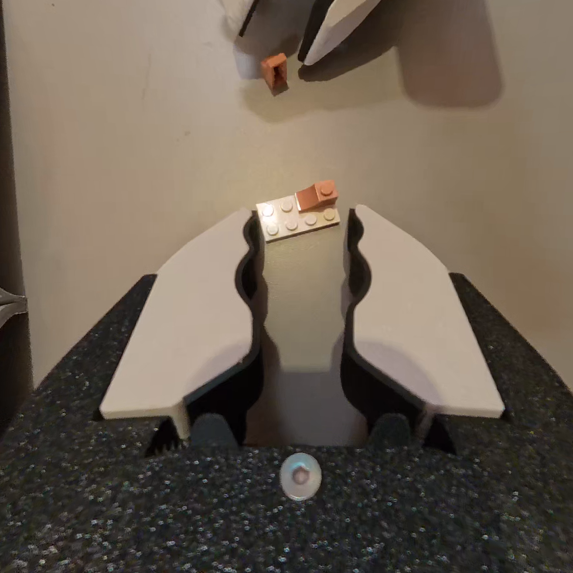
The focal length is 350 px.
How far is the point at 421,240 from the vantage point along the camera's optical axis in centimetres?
14.5

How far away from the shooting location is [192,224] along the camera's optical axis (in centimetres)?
14.6

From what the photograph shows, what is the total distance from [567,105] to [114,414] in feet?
0.687

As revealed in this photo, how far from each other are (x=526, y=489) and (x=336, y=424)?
0.092 metres

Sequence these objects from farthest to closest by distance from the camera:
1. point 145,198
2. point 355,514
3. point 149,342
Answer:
point 145,198, point 149,342, point 355,514

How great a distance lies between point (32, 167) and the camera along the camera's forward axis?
0.146 meters

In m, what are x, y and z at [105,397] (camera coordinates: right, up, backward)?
(-0.033, -0.019, -0.069)

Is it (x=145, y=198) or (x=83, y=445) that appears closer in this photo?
(x=83, y=445)

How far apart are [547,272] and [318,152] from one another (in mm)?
111

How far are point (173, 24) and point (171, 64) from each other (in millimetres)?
20

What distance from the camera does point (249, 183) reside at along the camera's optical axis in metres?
0.146

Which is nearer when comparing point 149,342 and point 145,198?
point 149,342

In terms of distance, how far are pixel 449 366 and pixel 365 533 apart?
0.035 metres

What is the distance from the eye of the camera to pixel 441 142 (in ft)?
0.480

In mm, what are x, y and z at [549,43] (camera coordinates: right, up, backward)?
(127, 118, -147)

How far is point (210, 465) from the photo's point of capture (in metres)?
0.056

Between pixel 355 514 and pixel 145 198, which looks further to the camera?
pixel 145 198

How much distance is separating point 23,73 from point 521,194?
225 mm

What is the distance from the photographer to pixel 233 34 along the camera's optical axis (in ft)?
0.484

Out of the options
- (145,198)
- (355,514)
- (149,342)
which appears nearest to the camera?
(355,514)

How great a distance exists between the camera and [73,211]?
14.5 centimetres

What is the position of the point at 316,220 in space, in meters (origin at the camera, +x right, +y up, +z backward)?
(0.013, 0.030, -0.144)

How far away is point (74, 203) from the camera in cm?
14.5
